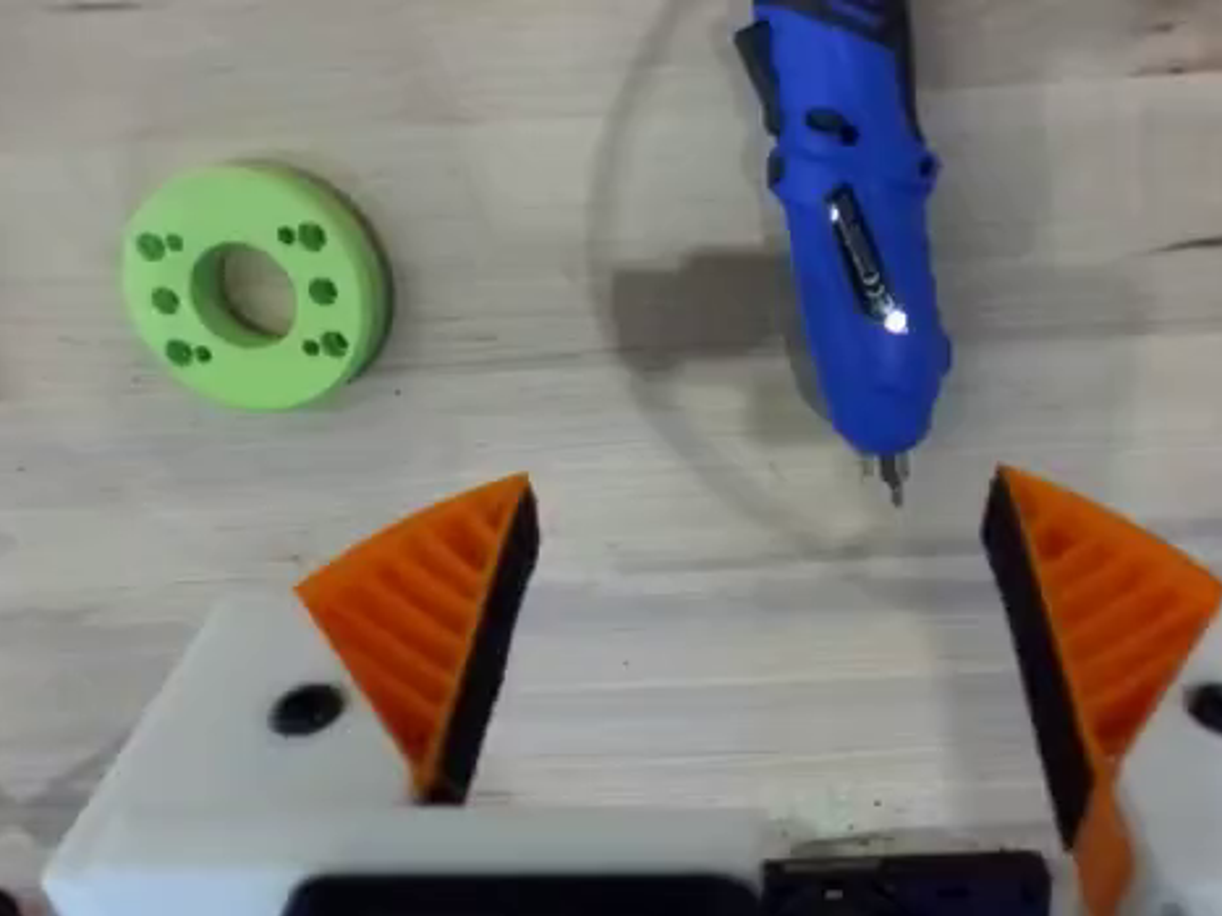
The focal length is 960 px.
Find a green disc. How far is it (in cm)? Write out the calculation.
Location: (223, 208)
Endpoints: (124, 287), (385, 287)
Size in pixels = 385 - 124 = 261 px
Actual size ~ 9.2 cm
Depth = focal length * actual size / size in pixels = 960 * 9.2 / 261 = 33.8 cm
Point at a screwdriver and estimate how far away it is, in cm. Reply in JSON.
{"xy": [822, 48], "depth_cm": 29.5}
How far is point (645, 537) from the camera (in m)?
0.395
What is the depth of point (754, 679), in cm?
41.8
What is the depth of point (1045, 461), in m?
0.381
